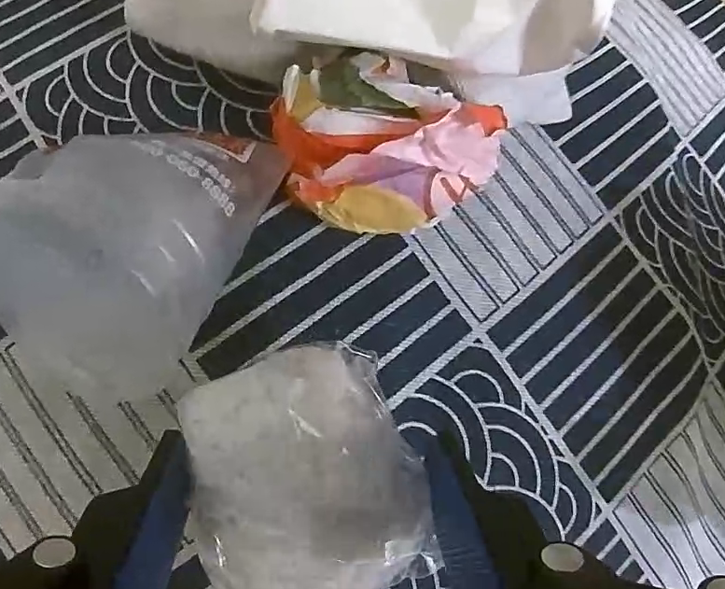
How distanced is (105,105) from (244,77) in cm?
4.6

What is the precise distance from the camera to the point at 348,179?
14.3 cm

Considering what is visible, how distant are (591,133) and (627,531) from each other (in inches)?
5.76

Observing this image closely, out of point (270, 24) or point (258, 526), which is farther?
point (270, 24)

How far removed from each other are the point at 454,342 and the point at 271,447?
0.085m

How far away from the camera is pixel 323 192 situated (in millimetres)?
146

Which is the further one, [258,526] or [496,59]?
[496,59]

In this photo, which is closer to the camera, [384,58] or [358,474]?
[358,474]

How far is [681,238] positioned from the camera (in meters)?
0.206

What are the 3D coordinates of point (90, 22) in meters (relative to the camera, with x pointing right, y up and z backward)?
(-0.092, 0.095, -0.167)

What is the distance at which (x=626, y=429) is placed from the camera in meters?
0.177

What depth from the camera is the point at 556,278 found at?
184mm

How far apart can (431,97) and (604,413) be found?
11.5cm

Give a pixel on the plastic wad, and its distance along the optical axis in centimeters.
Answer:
[305, 492], 9.4 centimeters

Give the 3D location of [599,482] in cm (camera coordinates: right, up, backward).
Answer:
(7.8, -6.0, -17.0)

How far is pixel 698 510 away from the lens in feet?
0.581

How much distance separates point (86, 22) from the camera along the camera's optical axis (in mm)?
167

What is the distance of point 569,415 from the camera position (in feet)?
0.566
